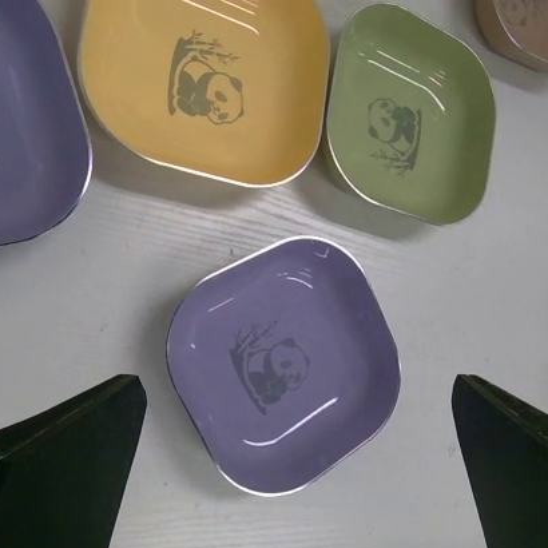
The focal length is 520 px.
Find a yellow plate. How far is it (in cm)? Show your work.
Pixel: (210, 87)
Opposite edges: (84, 93), (325, 93)
Size in the image = 325 - 84 = 241 px
Actual size ≈ 14.0 cm
Depth = focal length * actual size / size in the image = 520 * 14.0 / 241 = 30.2 cm
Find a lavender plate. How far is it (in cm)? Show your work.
Pixel: (284, 360)
Opposite edges: (235, 263), (335, 463)
Size in the image = sqrt((335 - 235)^2 + (463 - 263)^2) = 224 px
Actual size ≈ 14.0 cm
Depth = focal length * actual size / size in the image = 520 * 14.0 / 224 = 32.5 cm
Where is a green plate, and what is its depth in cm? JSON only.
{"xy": [412, 112], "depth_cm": 39.9}
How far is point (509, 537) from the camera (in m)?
0.110
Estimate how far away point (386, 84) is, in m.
0.389
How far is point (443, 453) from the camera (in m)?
0.414
